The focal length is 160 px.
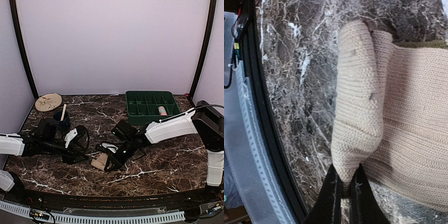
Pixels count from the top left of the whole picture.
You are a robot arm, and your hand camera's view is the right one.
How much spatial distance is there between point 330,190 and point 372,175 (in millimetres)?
44

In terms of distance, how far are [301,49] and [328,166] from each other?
11.0 cm

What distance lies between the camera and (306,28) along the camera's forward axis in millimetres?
136

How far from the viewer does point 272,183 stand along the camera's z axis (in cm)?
21.9

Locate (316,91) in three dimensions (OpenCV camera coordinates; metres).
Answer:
(-0.016, -0.018, 0.134)

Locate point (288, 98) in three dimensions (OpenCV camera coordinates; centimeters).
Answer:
(-5.1, -1.5, 16.5)

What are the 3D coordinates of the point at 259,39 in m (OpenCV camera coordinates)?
(-0.118, -0.109, 0.209)

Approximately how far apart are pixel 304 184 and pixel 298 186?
16 millimetres

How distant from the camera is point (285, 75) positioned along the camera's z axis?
165 millimetres

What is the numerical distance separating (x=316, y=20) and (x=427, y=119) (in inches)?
4.74

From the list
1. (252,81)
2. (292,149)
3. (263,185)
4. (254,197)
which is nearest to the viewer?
(292,149)

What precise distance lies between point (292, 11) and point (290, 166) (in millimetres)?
180

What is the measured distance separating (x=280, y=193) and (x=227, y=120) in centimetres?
32.4

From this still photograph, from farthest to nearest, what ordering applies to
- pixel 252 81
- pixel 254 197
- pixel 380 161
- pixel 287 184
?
pixel 254 197 > pixel 252 81 > pixel 287 184 > pixel 380 161

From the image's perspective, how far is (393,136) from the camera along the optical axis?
3.15 inches

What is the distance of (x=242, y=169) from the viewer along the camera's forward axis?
1.179 ft

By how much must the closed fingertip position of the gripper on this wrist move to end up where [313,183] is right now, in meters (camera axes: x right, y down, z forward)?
(-0.029, 0.043, 0.074)

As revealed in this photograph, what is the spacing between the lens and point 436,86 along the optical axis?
0.065m

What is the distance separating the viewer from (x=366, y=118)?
0.214ft

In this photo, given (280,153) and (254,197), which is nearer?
(280,153)

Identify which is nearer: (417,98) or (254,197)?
(417,98)

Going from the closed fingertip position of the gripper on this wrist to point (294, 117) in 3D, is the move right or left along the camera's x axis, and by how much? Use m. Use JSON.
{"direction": "left", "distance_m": 0.048}

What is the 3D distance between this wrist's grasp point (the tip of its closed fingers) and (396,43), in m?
0.078

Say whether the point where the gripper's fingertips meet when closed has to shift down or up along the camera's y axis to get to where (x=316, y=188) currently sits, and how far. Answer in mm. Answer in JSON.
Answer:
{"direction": "down", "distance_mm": 50}

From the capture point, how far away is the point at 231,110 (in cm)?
34.9

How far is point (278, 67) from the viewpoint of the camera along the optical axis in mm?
173
